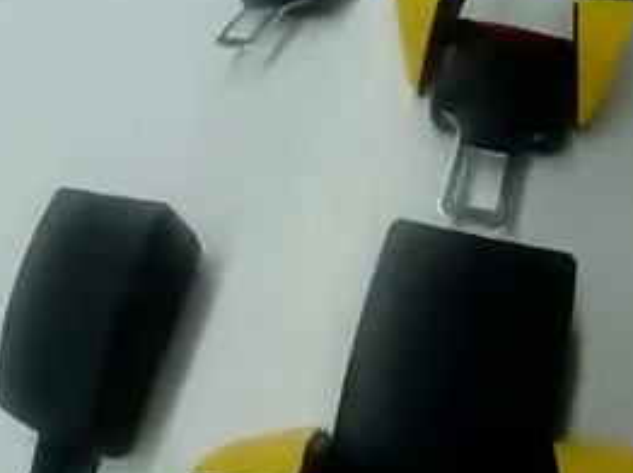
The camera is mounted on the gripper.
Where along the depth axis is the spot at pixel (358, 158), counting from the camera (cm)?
Somewhere near 18.5 cm.
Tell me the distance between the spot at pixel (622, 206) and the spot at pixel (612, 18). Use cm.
Approximately 6.8 cm.
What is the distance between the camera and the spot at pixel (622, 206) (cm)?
15.7 cm.
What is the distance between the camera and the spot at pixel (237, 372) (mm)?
The camera is 149 mm from the spot at pixel (237, 372).
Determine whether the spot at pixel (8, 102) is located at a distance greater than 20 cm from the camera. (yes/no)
yes
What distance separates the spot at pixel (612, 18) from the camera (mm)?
Approximately 142 mm.
